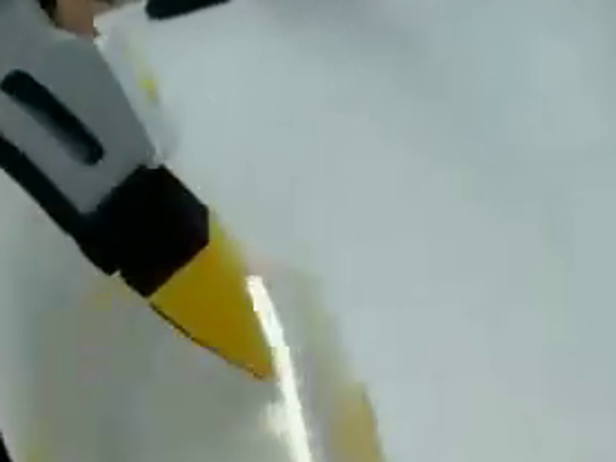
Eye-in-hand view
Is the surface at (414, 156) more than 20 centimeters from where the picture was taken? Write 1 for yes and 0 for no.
1
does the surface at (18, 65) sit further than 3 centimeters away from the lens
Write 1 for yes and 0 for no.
1
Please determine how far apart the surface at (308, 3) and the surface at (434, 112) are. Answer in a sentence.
The distance is about 22.9 centimeters.
